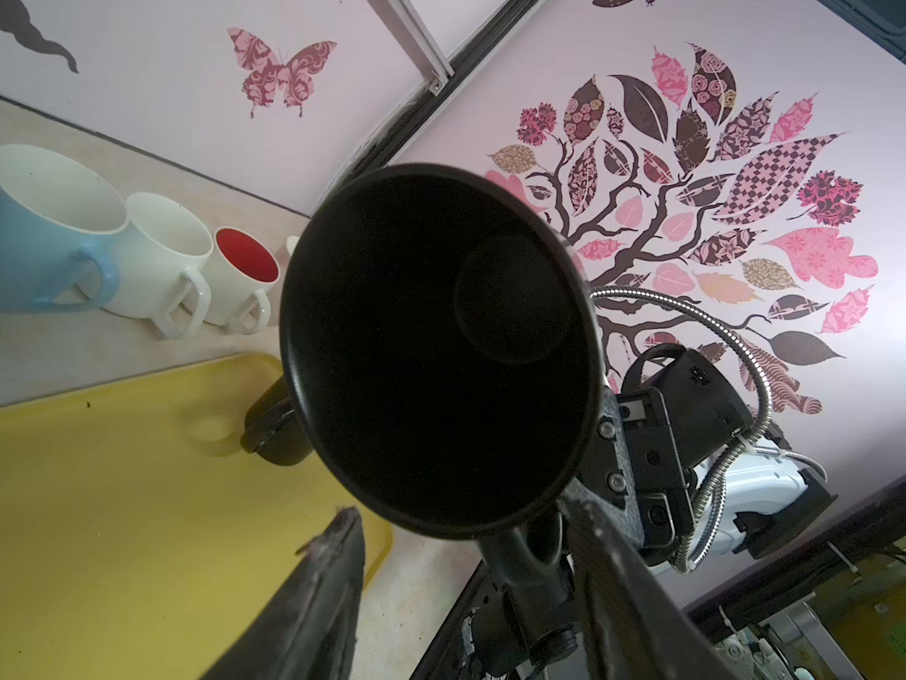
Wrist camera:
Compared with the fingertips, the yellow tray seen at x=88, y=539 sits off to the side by 250 mm to the left.
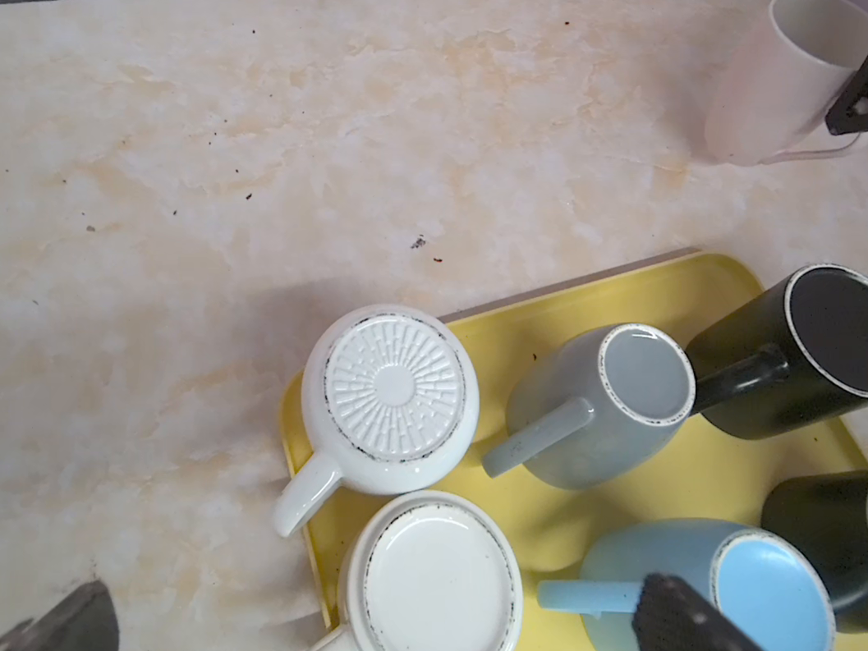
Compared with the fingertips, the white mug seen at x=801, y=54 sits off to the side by 285 mm to the right.
